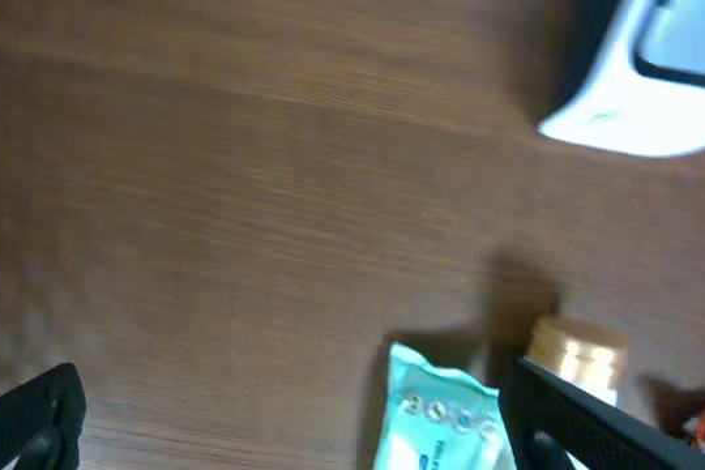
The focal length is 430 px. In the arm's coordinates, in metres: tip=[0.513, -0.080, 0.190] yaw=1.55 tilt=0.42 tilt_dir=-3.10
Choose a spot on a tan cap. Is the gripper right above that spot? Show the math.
Tan cap: at (579, 350)
Spot straight below the gripper: (300, 272)
Offset right in the picture ~ 0.161 m
Offset up in the picture ~ -0.037 m
Picture right, in the arm's axes = (cos(yaw), sin(yaw)) = (cos(1.55), sin(1.55)) = (0.021, 1.000)
Picture up, in the arm's axes = (-sin(yaw), cos(yaw)) = (-1.000, 0.021)
Move = offset right * picture right + offset up * picture up = 0.161 * (0.021, 1.000) + (-0.037) * (-1.000, 0.021) = (0.040, 0.160) m
Target = tip + move = (0.513, -0.080) + (0.040, 0.160) = (0.553, 0.080) m
Distance to move = sqrt(0.040**2 + 0.160**2) = 0.165 m
Lined up (within 0.02 m)? 0.165 >= 0.02, so no
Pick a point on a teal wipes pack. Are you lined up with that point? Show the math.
Teal wipes pack: at (443, 435)
Spot straight below the gripper: (300, 272)
Offset right in the picture ~ 0.089 m
Offset up in the picture ~ -0.095 m
Picture right, in the arm's axes = (cos(yaw), sin(yaw)) = (cos(1.55), sin(1.55)) = (0.021, 1.000)
Picture up, in the arm's axes = (-sin(yaw), cos(yaw)) = (-1.000, 0.021)
Move = offset right * picture right + offset up * picture up = 0.089 * (0.021, 1.000) + (-0.095) * (-1.000, 0.021) = (0.097, 0.087) m
Target = tip + move = (0.513, -0.080) + (0.097, 0.087) = (0.610, 0.007) m
Distance to move = sqrt(0.097**2 + 0.087**2) = 0.130 m
Lined up (within 0.02 m)? 0.130 >= 0.02, so no
